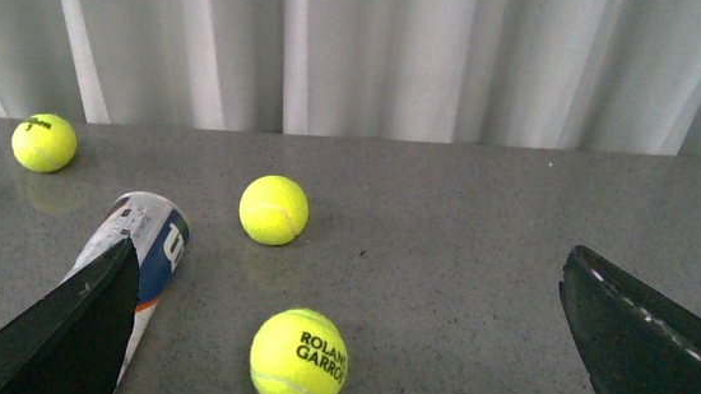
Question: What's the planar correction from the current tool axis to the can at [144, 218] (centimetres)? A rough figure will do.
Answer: Left: 14 cm, then down: 20 cm

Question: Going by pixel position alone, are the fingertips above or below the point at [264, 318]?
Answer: Above

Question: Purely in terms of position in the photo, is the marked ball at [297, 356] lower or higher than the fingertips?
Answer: Lower

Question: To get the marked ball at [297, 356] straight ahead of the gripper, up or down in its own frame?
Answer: Down

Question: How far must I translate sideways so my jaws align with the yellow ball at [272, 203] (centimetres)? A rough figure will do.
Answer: Left: 4 cm

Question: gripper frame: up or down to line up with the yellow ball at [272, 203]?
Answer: Down

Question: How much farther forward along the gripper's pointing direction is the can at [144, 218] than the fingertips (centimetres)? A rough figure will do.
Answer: Around 26 cm

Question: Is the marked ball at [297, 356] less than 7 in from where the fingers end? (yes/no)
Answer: No

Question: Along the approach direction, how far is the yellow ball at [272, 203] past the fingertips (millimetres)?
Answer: Around 310 mm

